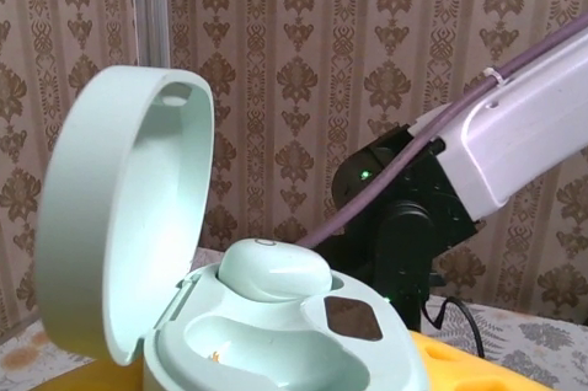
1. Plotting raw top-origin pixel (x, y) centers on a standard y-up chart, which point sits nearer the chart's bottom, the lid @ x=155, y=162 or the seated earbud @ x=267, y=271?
the lid
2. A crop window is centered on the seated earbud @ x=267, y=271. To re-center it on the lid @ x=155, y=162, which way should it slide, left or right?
left
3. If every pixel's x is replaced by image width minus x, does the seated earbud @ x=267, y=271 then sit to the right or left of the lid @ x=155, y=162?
left
